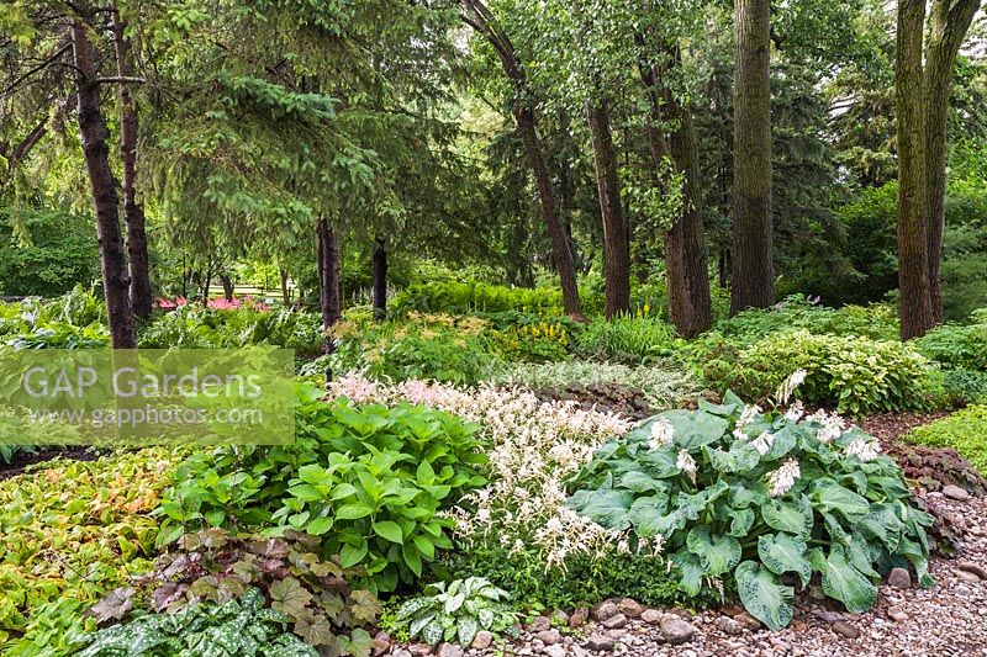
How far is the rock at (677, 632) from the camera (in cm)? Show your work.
Edge pixels: (659, 630), (696, 630)
True span: about 12.8 cm
Span in the image = 696 - 659 = 37 px
Focal length: about 660 px
Depth = focal length * true span / span in the image = 660 * 12.8 / 37 = 228.3 cm
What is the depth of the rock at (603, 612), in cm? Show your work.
Edge pixels: (591, 616), (617, 605)
True span: about 10.3 cm
Span in the image = sqrt((617 - 591)^2 + (616 - 605)^2) = 28 px
Depth = focal length * true span / span in the image = 660 * 10.3 / 28 = 242.8 cm
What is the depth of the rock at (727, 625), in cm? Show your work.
Edge pixels: (717, 618), (742, 633)
True span: about 10.6 cm
Span in the image = sqrt((742 - 717)^2 + (633 - 618)^2) = 29 px
Depth = focal length * true span / span in the image = 660 * 10.6 / 29 = 241.2 cm
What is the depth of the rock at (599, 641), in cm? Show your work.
Edge pixels: (584, 642), (615, 642)
True span: about 10.6 cm
Span in the image = 615 - 584 = 31 px
Depth = focal length * true span / span in the image = 660 * 10.6 / 31 = 225.7 cm
